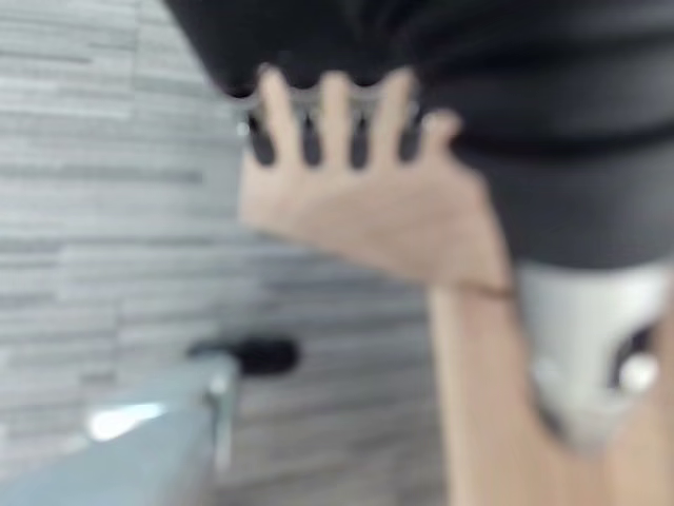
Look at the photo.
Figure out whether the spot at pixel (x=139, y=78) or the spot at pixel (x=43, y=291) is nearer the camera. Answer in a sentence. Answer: It looks like the spot at pixel (x=43, y=291) is nearer.
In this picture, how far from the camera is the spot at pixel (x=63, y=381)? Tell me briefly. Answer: 46.9 centimeters or so.
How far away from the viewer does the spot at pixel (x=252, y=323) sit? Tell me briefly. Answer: Close to 55.8 centimeters.
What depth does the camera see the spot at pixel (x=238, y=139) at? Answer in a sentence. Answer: The camera is 59.7 centimeters from the spot at pixel (x=238, y=139).
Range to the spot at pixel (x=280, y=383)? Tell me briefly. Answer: Depth: 55.9 centimeters.
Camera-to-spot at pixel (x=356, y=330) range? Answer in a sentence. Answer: It's 61.7 centimeters away.
